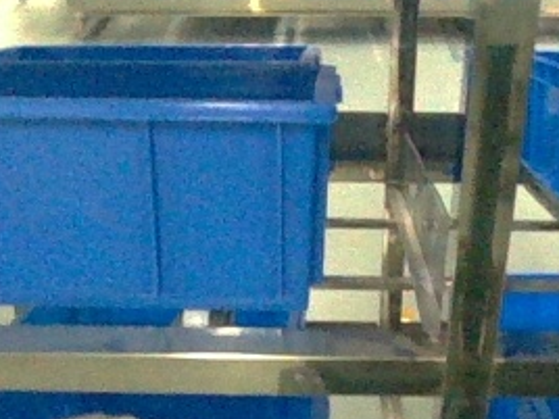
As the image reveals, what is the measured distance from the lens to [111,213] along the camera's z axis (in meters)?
0.67

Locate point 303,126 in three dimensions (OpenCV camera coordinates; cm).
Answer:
(1.9, -6.1, 63.6)

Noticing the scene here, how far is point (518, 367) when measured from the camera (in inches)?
24.94

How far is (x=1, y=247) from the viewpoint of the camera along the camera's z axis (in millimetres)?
687

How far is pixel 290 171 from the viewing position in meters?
0.65

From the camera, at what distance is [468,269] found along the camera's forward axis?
1.934 ft

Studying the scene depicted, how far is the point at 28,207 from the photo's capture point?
0.67 meters

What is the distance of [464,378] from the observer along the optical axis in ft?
2.07

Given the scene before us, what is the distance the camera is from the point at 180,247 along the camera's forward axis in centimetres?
67.4

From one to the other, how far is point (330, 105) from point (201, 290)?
0.18 m

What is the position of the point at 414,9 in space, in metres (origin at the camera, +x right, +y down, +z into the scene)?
(0.193, -0.284, 1.212)

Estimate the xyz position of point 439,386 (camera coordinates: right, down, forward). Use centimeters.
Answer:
(12.4, 13.8, 64.0)

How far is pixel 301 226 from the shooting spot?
66.3cm
